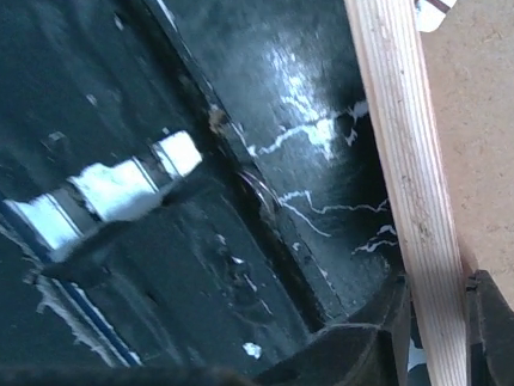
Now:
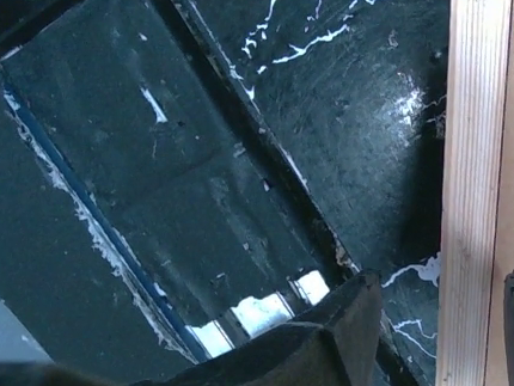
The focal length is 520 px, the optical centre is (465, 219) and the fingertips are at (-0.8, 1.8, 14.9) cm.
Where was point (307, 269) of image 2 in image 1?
[173, 130]
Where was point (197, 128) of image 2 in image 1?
out of view
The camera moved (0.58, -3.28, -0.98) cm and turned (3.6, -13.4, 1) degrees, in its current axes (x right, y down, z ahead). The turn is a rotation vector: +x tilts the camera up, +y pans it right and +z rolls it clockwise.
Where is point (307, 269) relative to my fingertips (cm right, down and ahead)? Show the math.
In image 1: (173, 130)
Lens distortion: small
With the camera's turn undone = (173, 130) rotated by (-3.6, 13.4, -1) degrees = (317, 174)
Shift in y = 174 - 269 = -95 px
Pixels from centre = 174 - 219 = -45 px
Depth = (focal length * move down - pixels from centre * move ahead) / shift = (520 * (-3.28) - (-45) * (-0.98)) / (-95) = (-1705.6 - 44.1) / (-95) = -1749.7 / (-95) = 18.4 cm
Right of the camera = (x - centre x) * depth / focal length = (307 - 465) * 18.4 / 520 = -5.6 cm
Down from the camera = (y - centre y) * depth / focal length = (269 - 219) * 18.4 / 520 = 1.8 cm
From the fingertips = (right, down, depth) - fingertips = (-5.6, 1.8, 18.4) - (-0.8, 1.8, 14.9) = (-4.8, 0.0, 3.5) cm
Would the fingertips close on that exact spot? no
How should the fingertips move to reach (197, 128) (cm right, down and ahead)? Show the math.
In image 1: out of view, so can't triangulate
Depth: about 17.0 cm
Right of the camera = (x - centre x) * depth / focal length = (197 - 465) * 17.0 / 520 = -8.8 cm
Down from the camera = (y - centre y) * depth / focal length = (128 - 219) * 17.0 / 520 = -3.0 cm
From the fingertips = (right, down, depth) - fingertips = (-8.8, -3.0, 17.0) - (-0.8, 1.8, 14.9) = (-8.0, -4.8, 2.1) cm
Would the fingertips close on that exact spot? no
